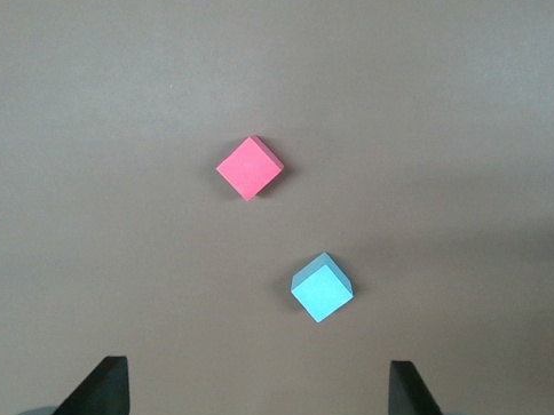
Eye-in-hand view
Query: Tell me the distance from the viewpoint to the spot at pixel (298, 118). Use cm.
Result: 61.0
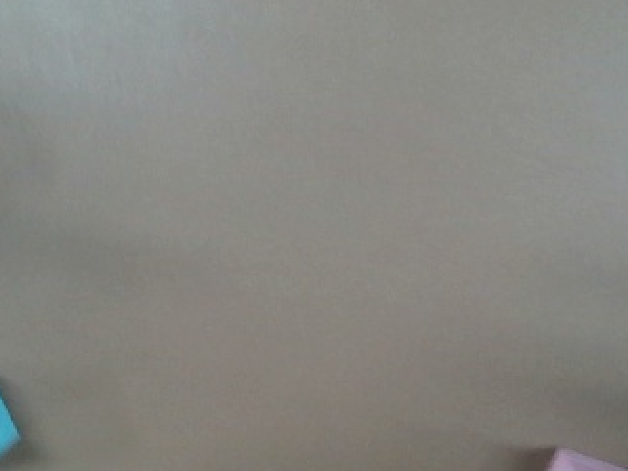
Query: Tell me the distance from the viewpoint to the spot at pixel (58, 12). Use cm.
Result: 47.6
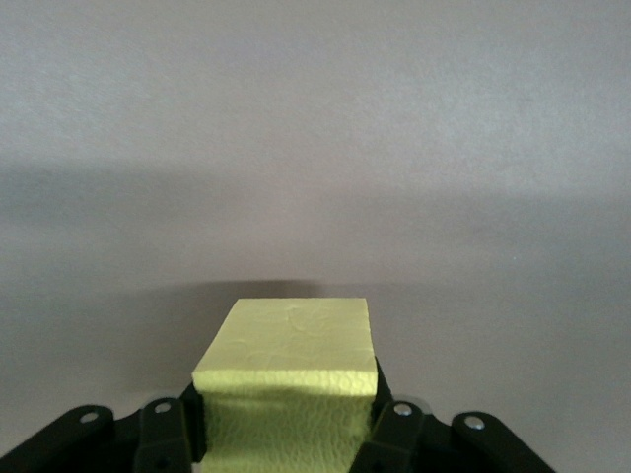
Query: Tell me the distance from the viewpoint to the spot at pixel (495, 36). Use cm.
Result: 20.3
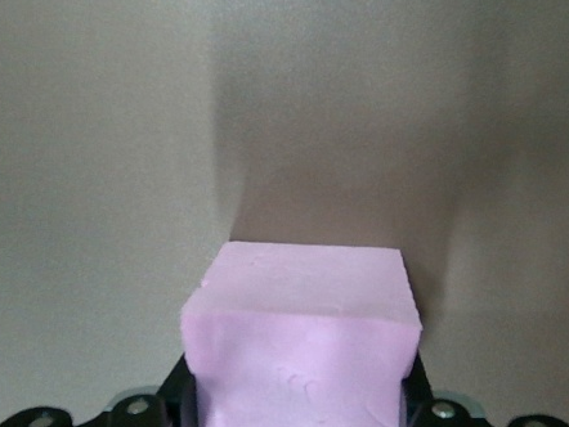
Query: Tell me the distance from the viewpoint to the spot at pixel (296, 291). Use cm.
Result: 14.0
